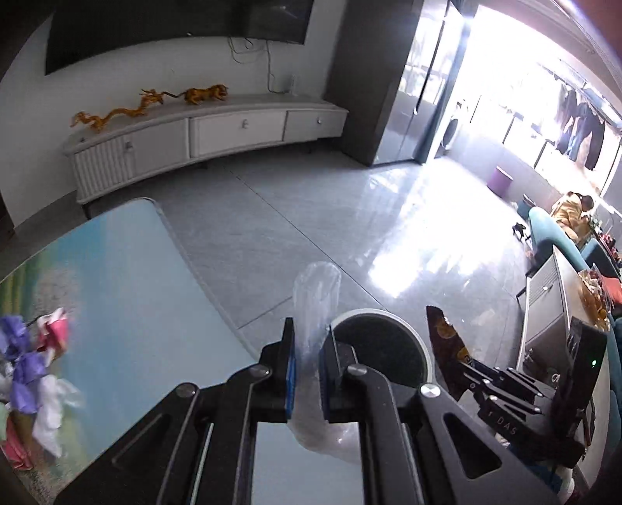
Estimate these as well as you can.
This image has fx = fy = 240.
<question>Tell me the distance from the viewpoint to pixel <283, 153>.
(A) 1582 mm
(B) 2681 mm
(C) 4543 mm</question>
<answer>A</answer>
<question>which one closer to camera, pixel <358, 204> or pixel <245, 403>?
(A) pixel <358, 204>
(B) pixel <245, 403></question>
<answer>B</answer>
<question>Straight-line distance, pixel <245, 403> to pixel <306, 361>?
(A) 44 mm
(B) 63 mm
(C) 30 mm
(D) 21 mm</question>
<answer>A</answer>
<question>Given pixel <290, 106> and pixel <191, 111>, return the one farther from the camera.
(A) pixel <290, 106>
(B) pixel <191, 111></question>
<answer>A</answer>
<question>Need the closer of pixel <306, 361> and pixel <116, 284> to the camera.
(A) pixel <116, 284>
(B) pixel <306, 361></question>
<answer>B</answer>
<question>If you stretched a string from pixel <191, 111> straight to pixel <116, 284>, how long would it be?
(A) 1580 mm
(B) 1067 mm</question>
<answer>B</answer>
